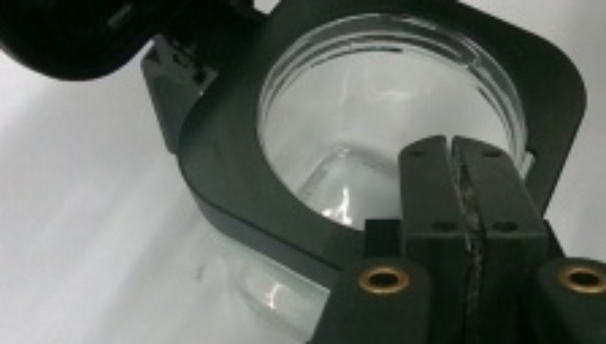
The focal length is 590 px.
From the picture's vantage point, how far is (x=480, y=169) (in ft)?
0.316

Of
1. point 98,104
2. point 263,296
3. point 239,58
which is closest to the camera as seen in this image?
point 239,58

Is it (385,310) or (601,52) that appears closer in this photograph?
(385,310)

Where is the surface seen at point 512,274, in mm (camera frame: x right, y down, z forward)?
(29, 14, 76)

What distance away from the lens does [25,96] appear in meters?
0.233

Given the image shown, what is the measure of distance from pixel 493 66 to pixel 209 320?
11.4cm

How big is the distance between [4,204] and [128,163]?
0.040 metres

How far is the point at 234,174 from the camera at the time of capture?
118 millimetres

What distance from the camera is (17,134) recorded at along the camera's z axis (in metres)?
0.224

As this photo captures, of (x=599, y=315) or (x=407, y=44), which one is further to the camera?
(x=407, y=44)

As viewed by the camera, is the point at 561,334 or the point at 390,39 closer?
the point at 561,334

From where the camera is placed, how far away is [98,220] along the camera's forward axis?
206 millimetres

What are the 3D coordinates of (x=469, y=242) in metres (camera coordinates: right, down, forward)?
(0.023, 0.010, 0.079)

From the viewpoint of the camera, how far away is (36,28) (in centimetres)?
12.2

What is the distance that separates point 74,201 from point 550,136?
15.6cm

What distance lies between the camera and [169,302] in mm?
190

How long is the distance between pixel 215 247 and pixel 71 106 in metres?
0.078

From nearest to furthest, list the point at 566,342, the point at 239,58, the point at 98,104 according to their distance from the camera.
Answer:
the point at 566,342
the point at 239,58
the point at 98,104

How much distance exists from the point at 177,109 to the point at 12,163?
0.283ft

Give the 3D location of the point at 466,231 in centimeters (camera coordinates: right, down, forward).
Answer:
(2.3, 0.8, 8.0)

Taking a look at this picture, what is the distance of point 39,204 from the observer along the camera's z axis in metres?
0.209

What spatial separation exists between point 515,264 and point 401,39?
81 mm

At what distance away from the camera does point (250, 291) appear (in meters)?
0.182
